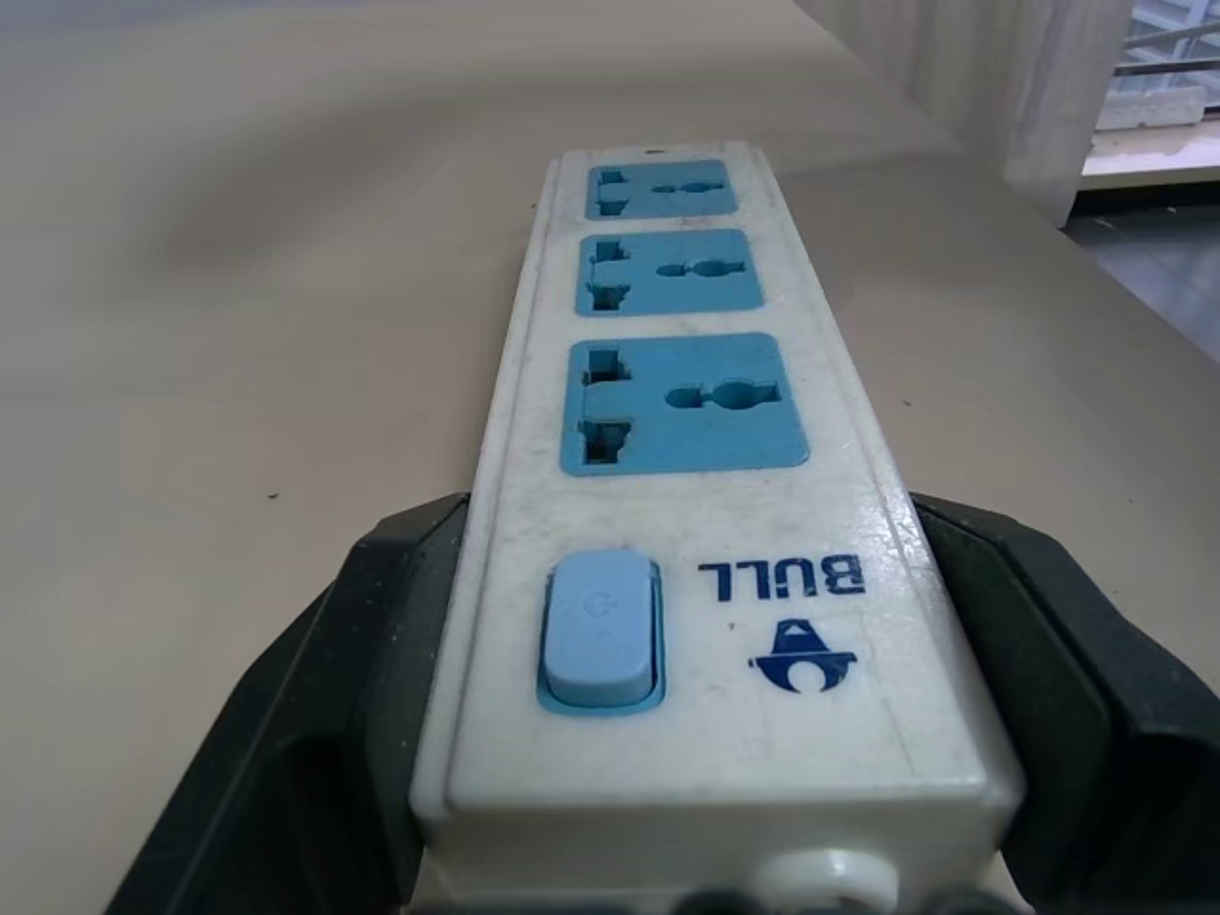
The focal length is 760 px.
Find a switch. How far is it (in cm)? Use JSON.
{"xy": [599, 643], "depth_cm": 7.2}
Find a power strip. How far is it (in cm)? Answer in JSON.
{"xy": [692, 525], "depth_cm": 8.8}
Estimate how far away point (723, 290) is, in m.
0.132
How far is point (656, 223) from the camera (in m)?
0.154
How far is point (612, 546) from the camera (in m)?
0.086
